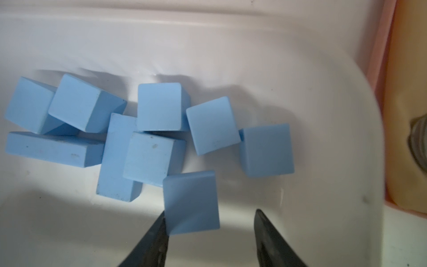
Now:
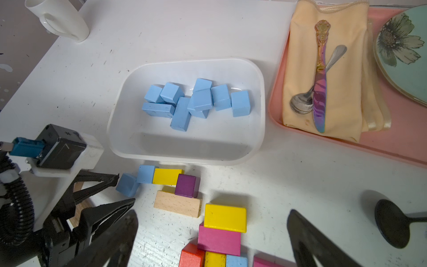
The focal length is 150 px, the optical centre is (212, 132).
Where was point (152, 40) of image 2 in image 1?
out of view
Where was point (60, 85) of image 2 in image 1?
out of view
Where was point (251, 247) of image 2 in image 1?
out of view
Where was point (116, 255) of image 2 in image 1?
on the gripper
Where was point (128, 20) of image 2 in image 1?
out of view
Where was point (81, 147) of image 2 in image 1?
moved
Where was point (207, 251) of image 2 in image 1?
out of view
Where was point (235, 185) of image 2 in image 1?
out of view
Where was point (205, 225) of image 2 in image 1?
out of view
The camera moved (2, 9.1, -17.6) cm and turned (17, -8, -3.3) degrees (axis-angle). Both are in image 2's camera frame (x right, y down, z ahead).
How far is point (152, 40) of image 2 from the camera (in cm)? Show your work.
Same point in image 1: out of view, so can't triangulate
Estimated depth ~ 38.9 cm
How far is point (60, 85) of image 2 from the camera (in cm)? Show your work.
Same point in image 1: out of view, so can't triangulate
Estimated depth ~ 39.5 cm
